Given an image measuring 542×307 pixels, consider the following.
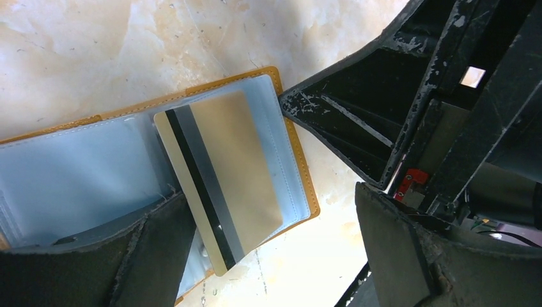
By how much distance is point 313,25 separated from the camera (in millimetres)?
185

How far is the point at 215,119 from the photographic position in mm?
142

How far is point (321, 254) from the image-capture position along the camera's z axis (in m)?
0.208

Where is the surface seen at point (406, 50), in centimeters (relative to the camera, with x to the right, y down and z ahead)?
(4.6, -3.7, 9.7)

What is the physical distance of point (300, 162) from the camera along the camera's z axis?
188 millimetres

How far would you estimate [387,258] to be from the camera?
0.102 meters

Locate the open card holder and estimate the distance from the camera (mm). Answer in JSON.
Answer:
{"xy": [83, 172], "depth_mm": 124}

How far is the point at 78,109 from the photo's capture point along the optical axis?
0.124 metres

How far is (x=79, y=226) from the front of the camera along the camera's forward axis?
124 mm

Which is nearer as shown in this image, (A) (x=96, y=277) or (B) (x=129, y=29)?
(A) (x=96, y=277)

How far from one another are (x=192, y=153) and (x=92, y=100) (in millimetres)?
51

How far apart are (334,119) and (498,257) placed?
0.100 m

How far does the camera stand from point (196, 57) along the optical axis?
0.149 m

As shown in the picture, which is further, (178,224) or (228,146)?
(228,146)

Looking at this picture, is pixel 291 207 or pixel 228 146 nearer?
pixel 228 146

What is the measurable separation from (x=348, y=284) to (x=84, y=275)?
211 millimetres

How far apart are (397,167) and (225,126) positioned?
0.086 metres

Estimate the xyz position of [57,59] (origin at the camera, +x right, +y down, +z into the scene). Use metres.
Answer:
(-0.095, -0.041, 0.119)
